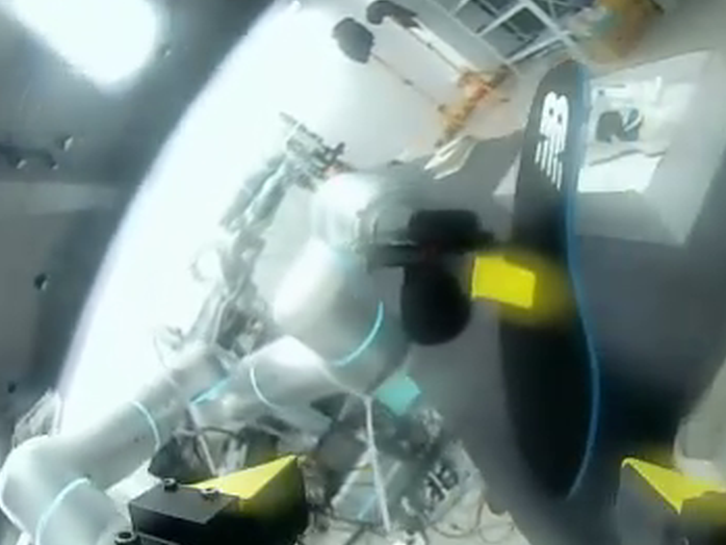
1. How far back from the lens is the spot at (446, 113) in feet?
15.8 feet
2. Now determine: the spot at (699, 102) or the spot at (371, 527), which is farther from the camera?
the spot at (371, 527)
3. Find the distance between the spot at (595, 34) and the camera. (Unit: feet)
7.9 feet
